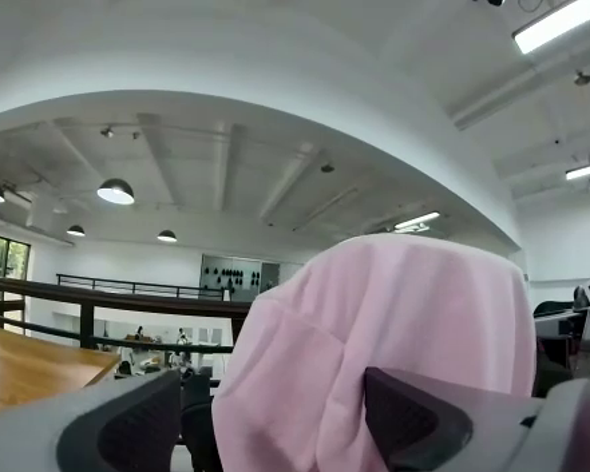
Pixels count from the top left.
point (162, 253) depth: 20.7 feet.
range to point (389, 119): 5.9 feet.
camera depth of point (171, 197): 18.2 feet.
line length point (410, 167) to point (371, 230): 17.3 feet.
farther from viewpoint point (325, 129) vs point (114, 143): Point (114, 143).
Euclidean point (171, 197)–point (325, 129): 18.8 feet.
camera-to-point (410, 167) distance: 5.6 feet.
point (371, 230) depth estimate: 22.2 feet.
